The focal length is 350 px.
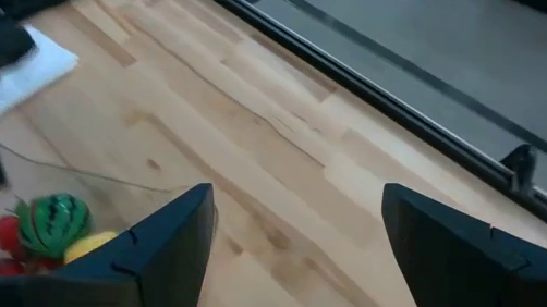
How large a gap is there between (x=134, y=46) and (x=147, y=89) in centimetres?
9.9

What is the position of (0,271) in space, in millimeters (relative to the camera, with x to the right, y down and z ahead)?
(-258, 112, 338)

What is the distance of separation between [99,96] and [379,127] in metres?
0.390

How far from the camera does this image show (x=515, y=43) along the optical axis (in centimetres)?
200.6

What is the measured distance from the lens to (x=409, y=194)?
9.9cm

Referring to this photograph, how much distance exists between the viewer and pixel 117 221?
1.293ft

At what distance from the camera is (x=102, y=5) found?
1.961 ft

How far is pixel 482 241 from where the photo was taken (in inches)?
2.82

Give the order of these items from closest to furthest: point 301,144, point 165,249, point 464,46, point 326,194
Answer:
point 165,249 < point 326,194 < point 301,144 < point 464,46

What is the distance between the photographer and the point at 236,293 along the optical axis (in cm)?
36.3

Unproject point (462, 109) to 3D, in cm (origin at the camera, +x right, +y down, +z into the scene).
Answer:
(91.5, -21.4, 170.3)

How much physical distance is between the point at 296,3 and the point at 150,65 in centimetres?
178.4

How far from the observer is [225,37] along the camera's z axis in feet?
1.871

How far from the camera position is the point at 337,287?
1.218 feet

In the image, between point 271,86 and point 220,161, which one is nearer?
point 220,161

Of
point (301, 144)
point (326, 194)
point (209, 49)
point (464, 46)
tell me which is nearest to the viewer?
point (326, 194)

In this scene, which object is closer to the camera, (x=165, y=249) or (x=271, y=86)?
(x=165, y=249)

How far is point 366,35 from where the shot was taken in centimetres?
197.1

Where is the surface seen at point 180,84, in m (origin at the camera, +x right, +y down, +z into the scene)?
(-0.134, -0.100, 0.510)

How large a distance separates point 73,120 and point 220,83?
0.662 ft

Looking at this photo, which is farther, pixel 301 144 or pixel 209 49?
pixel 209 49

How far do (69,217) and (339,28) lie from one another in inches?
75.15

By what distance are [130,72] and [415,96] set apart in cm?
152.4
